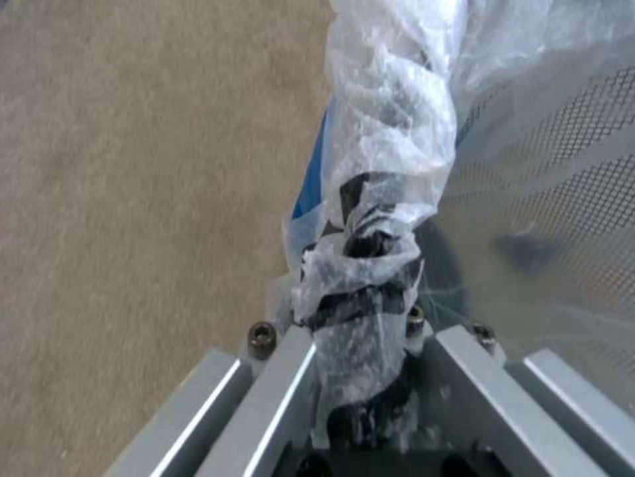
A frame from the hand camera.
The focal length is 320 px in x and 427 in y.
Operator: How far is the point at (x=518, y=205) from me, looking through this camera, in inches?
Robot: 9 inches
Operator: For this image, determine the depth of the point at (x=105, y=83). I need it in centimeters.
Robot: 41 centimeters
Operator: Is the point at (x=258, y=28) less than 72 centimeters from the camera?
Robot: Yep
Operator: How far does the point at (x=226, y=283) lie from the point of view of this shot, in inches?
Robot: 15 inches
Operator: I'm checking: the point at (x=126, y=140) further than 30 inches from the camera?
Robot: Nope
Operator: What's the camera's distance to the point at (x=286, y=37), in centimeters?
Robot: 49 centimeters
